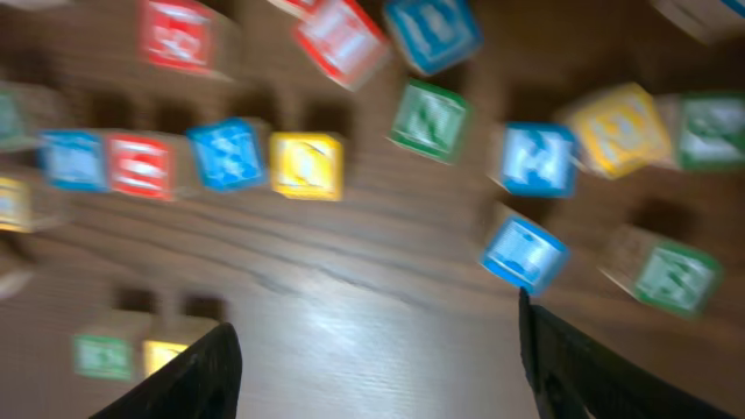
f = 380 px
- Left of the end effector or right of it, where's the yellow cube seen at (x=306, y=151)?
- left
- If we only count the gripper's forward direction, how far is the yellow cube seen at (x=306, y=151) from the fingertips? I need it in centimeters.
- 10.5 cm
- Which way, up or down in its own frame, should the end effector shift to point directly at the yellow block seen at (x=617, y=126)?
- up
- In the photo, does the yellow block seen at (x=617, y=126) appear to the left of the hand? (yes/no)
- no
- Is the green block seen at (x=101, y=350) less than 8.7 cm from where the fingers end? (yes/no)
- no
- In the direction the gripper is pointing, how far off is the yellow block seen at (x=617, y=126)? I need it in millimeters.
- 96 mm
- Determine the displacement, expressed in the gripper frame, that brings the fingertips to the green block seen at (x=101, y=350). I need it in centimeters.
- left 15.8 cm, down 9.7 cm, forward 9.3 cm
